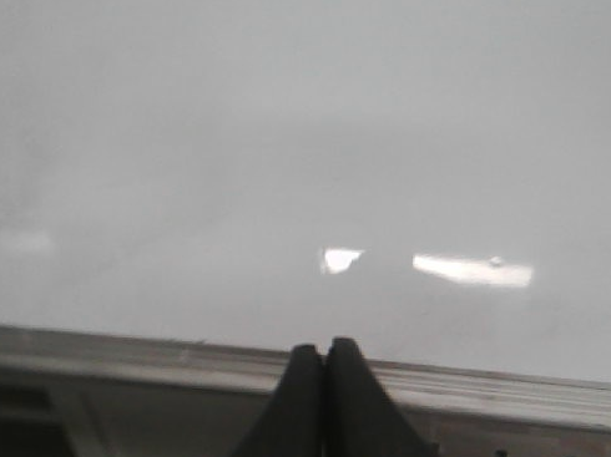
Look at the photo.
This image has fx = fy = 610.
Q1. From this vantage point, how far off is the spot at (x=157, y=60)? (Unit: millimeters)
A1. About 269 millimeters.

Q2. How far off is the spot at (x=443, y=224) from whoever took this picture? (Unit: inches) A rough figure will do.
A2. About 10 inches.

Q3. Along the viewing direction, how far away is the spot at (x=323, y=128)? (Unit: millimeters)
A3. About 260 millimeters.

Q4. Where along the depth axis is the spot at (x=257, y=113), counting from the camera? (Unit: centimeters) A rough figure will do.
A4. About 26 centimeters.

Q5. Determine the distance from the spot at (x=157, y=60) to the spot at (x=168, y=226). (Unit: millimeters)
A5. About 73 millimeters.

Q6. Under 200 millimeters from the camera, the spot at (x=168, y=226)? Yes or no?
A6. No.

